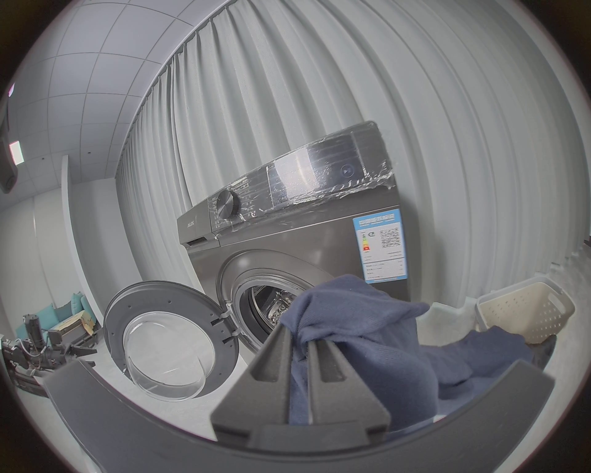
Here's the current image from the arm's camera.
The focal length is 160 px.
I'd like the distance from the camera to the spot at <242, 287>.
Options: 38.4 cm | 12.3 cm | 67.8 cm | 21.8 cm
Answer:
38.4 cm
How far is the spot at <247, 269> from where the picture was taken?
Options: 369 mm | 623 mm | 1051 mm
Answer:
369 mm
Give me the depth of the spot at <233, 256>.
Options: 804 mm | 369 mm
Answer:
369 mm
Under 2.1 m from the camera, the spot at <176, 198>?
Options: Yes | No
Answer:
Yes
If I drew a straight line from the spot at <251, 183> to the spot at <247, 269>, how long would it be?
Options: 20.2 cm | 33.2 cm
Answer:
20.2 cm
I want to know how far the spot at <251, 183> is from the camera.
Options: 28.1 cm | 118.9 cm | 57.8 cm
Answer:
28.1 cm
